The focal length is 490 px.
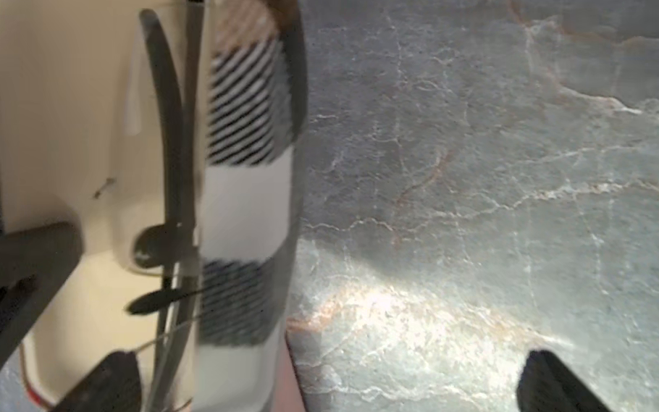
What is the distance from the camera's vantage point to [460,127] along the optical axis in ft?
0.589

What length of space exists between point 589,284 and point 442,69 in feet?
0.278

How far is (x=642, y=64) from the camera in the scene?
0.489ft

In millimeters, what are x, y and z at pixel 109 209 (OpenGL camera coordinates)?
(-69, 0, -156)

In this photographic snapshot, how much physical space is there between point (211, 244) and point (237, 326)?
0.047 feet

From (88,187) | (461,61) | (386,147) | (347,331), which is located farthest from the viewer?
(347,331)

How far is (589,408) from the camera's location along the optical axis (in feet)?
0.266

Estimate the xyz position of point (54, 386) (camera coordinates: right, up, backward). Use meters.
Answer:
(-0.083, -0.049, -0.157)

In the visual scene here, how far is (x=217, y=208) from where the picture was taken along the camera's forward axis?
0.242ft

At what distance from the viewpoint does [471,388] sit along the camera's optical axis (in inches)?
8.04

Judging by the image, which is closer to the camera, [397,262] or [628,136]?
[628,136]

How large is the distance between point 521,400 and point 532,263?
85 mm

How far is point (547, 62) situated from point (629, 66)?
0.024 m

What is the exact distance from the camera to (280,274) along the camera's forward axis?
83mm

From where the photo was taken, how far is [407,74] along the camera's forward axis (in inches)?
7.20

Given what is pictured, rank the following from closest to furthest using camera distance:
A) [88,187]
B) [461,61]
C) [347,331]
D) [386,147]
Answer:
1. [88,187]
2. [461,61]
3. [386,147]
4. [347,331]

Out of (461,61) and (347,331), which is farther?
(347,331)

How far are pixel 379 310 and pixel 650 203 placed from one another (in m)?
0.106

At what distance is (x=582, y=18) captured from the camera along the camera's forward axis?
0.500ft

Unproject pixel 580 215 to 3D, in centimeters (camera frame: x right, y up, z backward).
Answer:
(8.5, -0.2, -16.9)

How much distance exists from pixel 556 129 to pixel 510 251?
0.044m

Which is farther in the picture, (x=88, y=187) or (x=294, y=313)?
(x=294, y=313)

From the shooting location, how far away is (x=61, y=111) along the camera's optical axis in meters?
0.134
